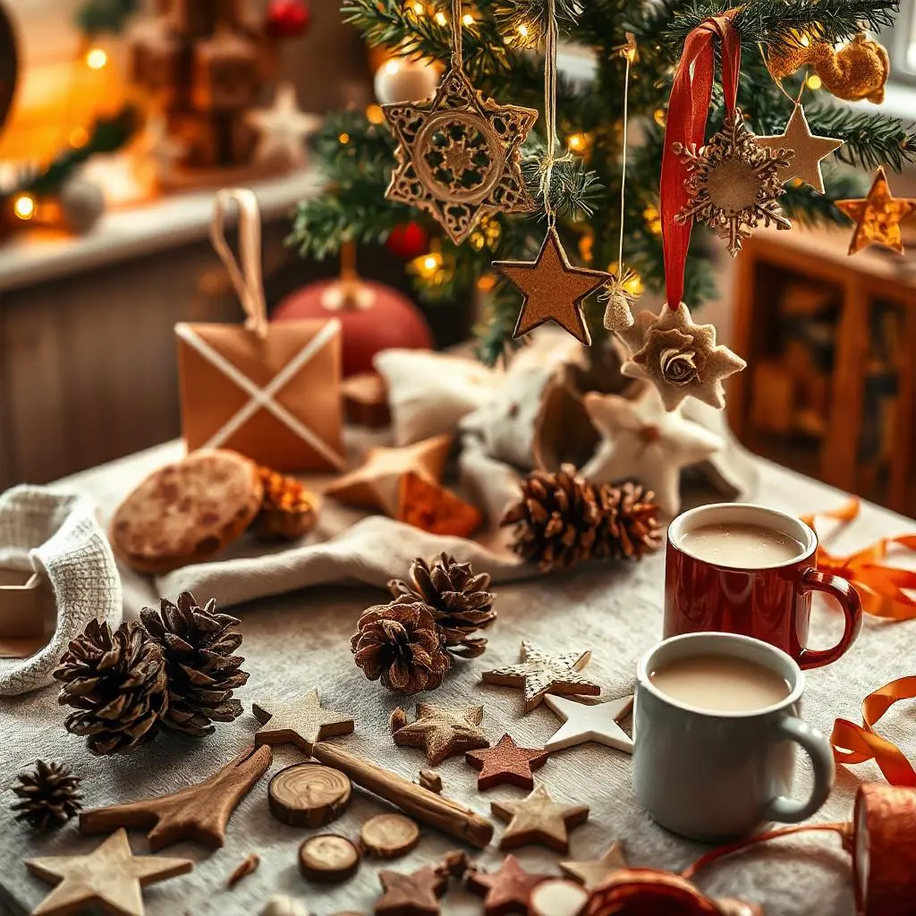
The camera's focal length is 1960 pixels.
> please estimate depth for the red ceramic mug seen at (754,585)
121.1 centimetres
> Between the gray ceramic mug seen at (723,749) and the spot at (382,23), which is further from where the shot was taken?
the spot at (382,23)
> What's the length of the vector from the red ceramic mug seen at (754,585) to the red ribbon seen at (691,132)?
28.1 centimetres
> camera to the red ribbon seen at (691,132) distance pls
119.5 centimetres
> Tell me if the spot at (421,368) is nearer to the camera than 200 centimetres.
yep
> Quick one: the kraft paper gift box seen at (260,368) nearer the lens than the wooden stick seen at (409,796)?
nope
